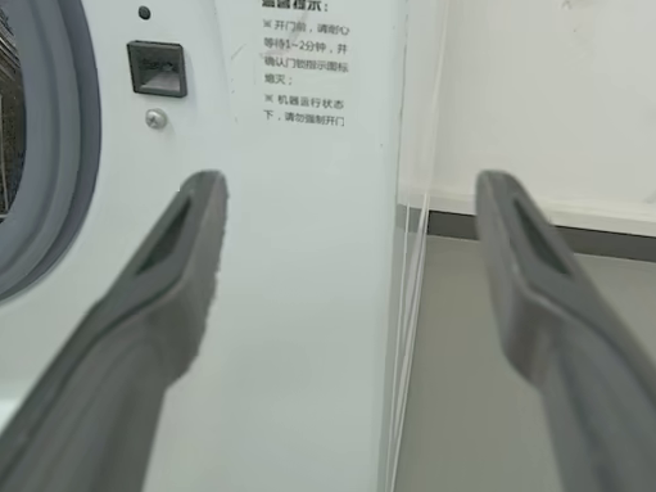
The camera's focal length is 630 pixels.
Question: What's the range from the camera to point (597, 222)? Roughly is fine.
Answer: 89 cm

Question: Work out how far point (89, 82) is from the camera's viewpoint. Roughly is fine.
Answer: 26 cm

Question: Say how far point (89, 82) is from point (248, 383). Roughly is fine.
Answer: 16 cm

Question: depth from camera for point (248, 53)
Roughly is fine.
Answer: 22 cm

